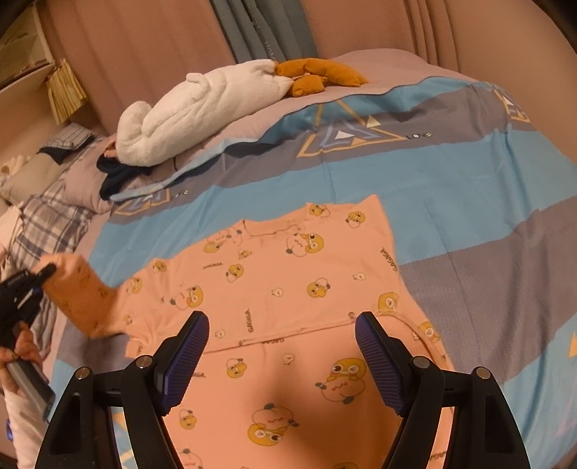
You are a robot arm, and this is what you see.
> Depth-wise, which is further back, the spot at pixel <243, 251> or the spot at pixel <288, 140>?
Looks like the spot at pixel <288, 140>.
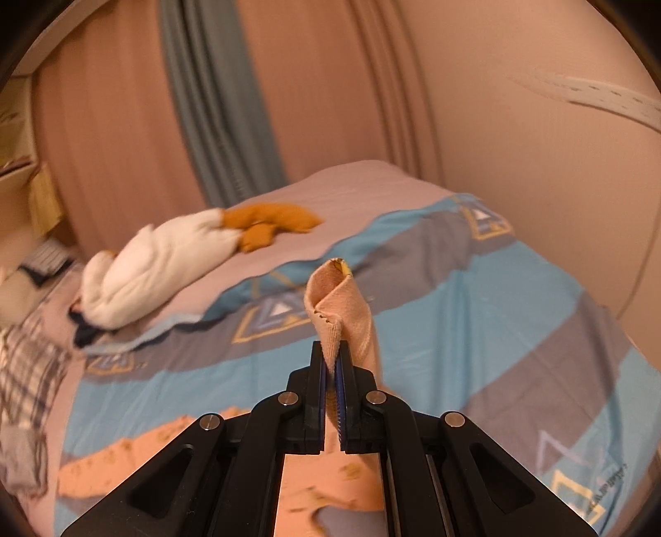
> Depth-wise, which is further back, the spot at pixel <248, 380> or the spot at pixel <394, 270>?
Looks like the spot at pixel <394, 270>.
